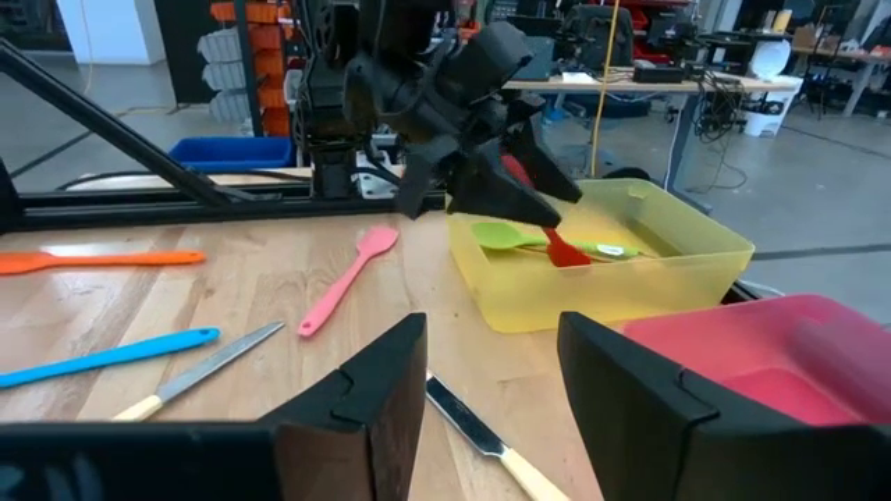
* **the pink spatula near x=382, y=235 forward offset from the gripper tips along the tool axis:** 39.5 cm
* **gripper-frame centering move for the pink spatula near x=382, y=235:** left 8.9 cm / down 10.9 cm
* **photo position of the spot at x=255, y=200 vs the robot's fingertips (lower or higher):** higher
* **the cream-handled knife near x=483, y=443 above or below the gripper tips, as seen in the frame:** below
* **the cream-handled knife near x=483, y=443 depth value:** 28.1 cm
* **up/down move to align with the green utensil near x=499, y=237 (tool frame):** down 10.4 cm
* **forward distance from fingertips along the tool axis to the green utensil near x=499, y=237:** 37.3 cm
